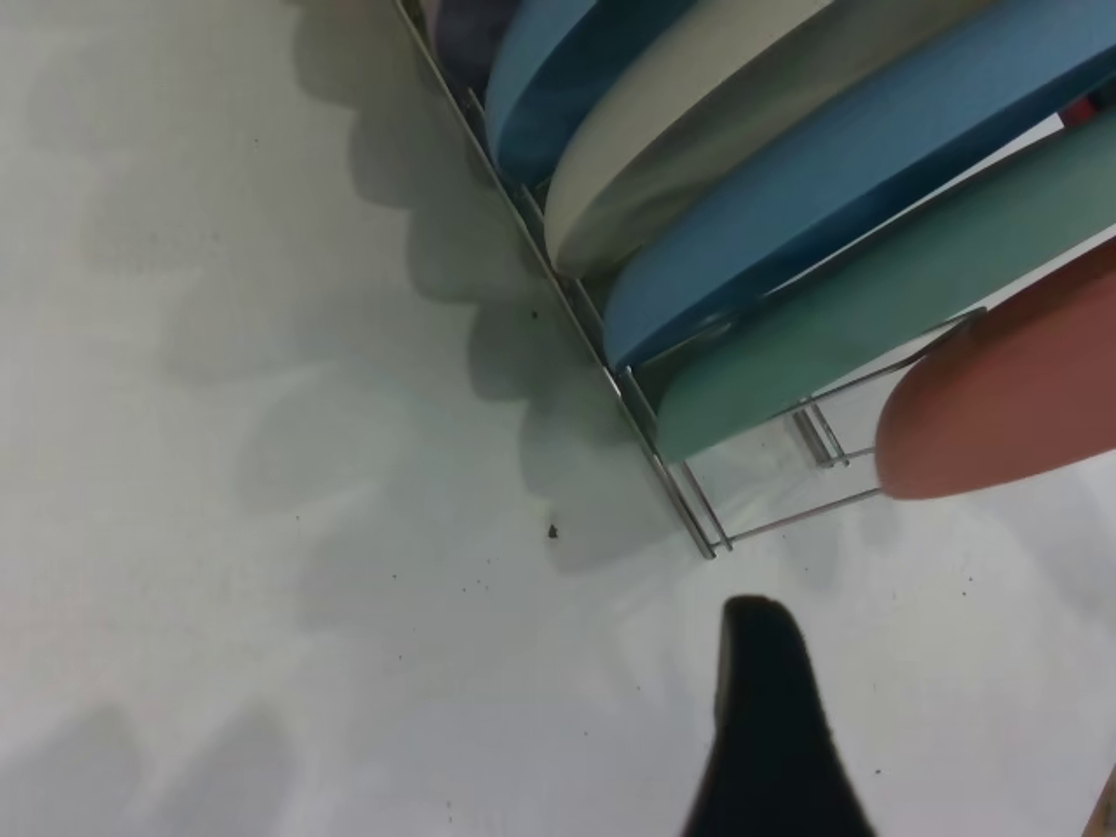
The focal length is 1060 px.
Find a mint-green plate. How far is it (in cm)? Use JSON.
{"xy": [1036, 204], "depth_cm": 21.6}
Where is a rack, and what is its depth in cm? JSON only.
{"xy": [684, 489], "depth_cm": 36.7}
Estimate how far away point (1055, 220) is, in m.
0.213
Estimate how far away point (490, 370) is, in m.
0.333
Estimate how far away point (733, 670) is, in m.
0.106
